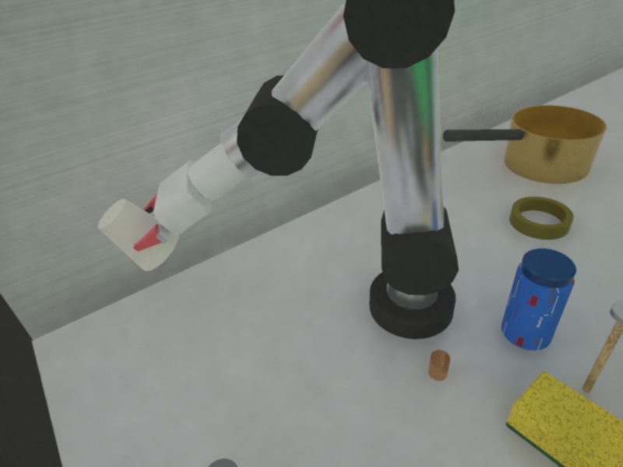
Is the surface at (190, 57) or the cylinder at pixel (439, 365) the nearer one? The cylinder at pixel (439, 365).
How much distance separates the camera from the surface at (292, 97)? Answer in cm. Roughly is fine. 48 cm.
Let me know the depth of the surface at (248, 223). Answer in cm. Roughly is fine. 86 cm.
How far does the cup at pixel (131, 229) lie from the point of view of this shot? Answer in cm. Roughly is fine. 58 cm.
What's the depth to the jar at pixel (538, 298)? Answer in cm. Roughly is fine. 51 cm.
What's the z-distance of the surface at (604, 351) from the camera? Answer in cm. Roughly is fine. 48 cm.
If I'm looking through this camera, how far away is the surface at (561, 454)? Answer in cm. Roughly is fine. 45 cm.
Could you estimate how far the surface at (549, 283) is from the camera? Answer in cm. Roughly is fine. 50 cm.
